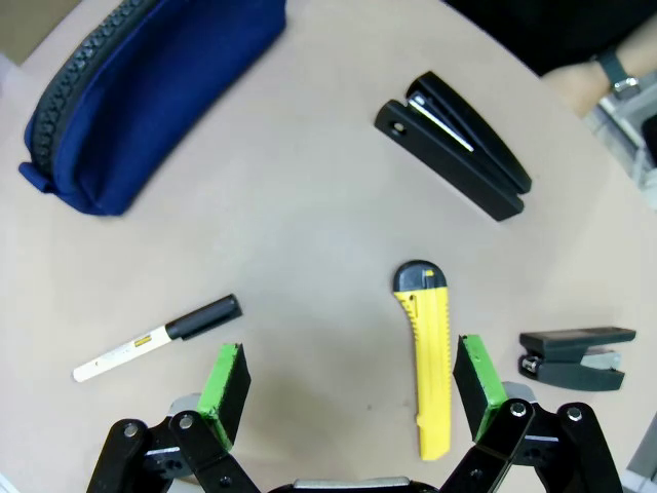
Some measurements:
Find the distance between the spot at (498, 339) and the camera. Approximately 25.9 cm.
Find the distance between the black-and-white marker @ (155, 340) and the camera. Approximately 22.7 cm.
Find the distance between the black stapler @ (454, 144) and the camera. Approximately 24.3 cm.
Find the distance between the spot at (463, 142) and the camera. Approximately 24.4 cm.
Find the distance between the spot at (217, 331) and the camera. Approximately 23.6 cm.
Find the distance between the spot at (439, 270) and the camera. Approximately 24.4 cm.
